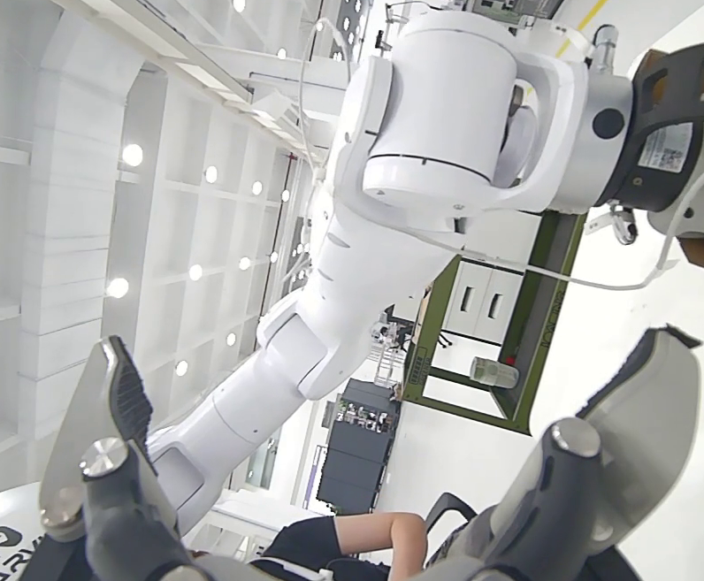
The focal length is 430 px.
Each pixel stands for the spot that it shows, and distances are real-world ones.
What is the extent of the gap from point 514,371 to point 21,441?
480.5 centimetres

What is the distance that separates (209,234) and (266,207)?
1302 millimetres

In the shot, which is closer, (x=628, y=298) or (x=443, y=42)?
(x=443, y=42)

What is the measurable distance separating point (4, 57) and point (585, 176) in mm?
4567

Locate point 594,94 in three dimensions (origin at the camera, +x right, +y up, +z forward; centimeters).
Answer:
(11.9, 9.7, 20.8)

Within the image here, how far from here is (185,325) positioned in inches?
224.97

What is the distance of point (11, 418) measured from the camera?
3.98m

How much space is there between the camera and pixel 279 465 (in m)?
5.85

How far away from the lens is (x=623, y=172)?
0.696 ft

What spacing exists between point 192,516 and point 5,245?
4304 mm

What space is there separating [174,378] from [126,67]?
3.71 m

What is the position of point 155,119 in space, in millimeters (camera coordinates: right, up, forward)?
(-2101, 1791, 4507)

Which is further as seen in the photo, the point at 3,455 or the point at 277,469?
the point at 277,469

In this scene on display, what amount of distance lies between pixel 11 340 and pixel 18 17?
276.0 centimetres

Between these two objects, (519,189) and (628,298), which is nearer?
(519,189)

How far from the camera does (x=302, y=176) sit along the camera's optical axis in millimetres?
7174

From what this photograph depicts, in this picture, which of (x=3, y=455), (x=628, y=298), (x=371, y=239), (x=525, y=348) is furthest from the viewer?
(x=3, y=455)

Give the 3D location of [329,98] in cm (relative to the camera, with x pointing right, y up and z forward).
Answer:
(-30.6, 227.0, 511.4)

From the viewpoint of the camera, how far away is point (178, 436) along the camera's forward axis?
52.5 cm

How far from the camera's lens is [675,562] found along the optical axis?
0.32m

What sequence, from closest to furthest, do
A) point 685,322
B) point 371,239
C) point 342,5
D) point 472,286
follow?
point 371,239 < point 685,322 < point 472,286 < point 342,5

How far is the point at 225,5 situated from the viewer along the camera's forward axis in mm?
4942

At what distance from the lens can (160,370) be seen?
5.43 m
